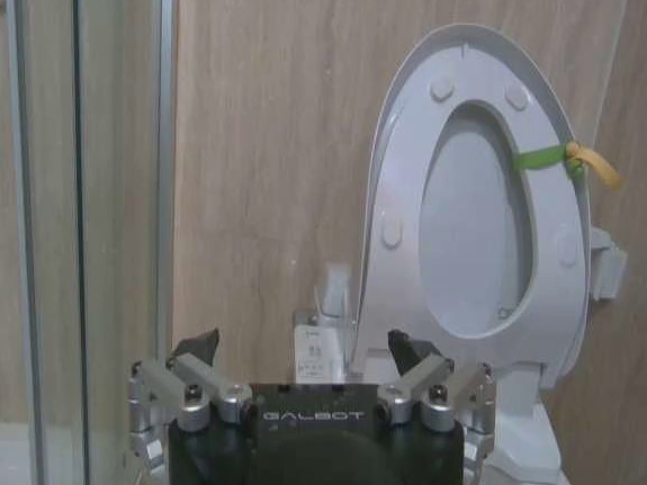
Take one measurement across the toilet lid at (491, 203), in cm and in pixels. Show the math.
True size ~ 37.1 cm
Endpoints: (367, 193), (587, 211)
Apparent size = sqrt((587 - 367)**2 + (211 - 193)**2) = 221 px
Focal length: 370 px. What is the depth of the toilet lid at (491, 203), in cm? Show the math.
Depth = focal length * true size / apparent size = 370 * 37.1 / 221 = 62.1 cm
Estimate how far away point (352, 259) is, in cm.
95.4
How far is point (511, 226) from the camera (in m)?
0.645
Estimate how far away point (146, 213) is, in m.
0.844
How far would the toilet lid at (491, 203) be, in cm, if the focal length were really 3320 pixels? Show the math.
Depth = focal length * true size / apparent size = 3320 * 37.1 / 221 = 557.3 cm
